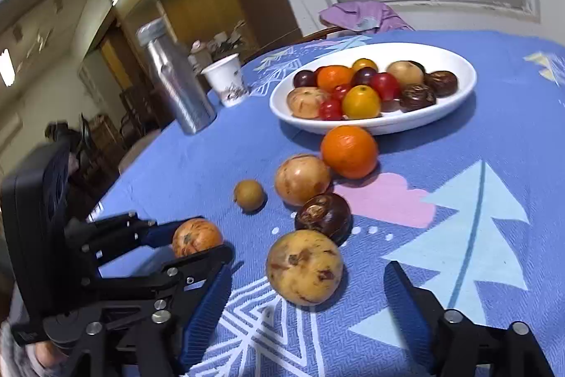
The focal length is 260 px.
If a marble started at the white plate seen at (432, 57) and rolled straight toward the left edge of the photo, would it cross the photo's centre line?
Yes
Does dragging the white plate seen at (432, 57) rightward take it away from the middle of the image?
Yes
